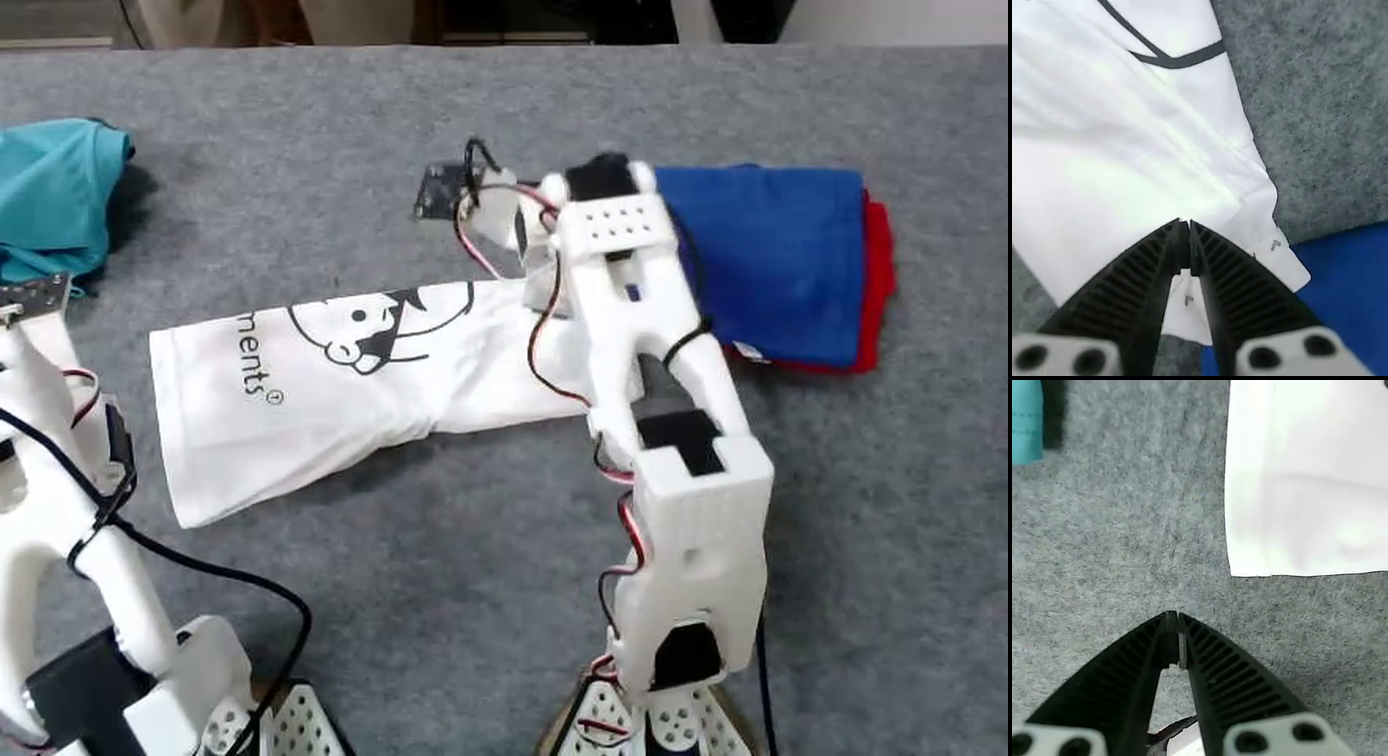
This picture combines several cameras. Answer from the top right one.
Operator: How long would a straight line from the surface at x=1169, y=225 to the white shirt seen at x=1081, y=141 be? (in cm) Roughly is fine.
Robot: 5cm
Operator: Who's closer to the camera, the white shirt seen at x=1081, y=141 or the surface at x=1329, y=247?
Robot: the white shirt seen at x=1081, y=141
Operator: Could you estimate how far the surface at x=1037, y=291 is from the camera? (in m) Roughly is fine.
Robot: 0.18m
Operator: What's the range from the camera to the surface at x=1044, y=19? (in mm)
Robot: 122mm
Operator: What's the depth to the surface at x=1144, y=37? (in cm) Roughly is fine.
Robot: 13cm
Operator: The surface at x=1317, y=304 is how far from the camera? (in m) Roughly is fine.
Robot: 0.17m
